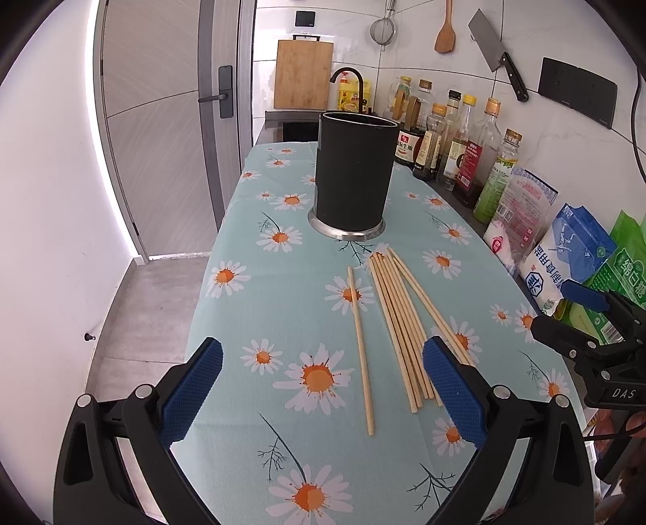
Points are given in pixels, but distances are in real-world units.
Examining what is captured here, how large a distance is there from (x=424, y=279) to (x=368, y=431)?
0.20 m

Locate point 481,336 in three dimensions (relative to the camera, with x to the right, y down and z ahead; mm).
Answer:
(180, 76, 239)

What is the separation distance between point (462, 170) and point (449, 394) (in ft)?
1.77

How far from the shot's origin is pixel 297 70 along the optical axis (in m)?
0.86

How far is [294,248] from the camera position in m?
0.33

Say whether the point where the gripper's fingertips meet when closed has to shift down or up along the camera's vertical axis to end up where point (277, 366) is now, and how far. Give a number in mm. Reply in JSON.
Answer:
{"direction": "down", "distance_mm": 50}

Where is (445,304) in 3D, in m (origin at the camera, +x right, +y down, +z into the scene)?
(0.143, 0.040, 0.272)

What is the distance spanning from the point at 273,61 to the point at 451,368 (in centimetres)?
127.3

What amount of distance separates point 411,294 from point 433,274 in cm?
5.6

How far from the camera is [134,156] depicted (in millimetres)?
978

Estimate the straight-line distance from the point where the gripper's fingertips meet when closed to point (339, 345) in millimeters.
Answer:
104

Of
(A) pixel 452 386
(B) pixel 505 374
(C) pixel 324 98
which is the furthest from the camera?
(C) pixel 324 98

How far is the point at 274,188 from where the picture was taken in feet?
1.48

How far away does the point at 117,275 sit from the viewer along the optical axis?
3.999 feet

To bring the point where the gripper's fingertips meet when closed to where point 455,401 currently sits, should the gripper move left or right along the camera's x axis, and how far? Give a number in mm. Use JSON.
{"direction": "right", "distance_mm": 49}

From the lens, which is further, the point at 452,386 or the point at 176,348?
the point at 176,348

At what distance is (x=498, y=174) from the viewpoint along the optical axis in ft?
1.19

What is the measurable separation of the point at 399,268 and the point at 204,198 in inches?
51.90

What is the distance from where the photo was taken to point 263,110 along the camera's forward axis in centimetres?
100.1

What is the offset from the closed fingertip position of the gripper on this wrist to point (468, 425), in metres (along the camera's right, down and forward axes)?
(0.049, 0.018, -0.069)

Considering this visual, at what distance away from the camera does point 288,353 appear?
0.22m

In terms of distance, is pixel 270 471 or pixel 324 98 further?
pixel 324 98

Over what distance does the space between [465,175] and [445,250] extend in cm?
24.4

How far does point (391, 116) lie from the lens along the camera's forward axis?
24.59 inches

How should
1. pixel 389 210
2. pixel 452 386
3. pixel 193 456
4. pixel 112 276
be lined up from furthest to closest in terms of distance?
pixel 112 276 → pixel 389 210 → pixel 193 456 → pixel 452 386

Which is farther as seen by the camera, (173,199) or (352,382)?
(173,199)

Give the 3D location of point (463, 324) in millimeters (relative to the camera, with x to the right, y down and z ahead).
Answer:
(159, 62, 251)
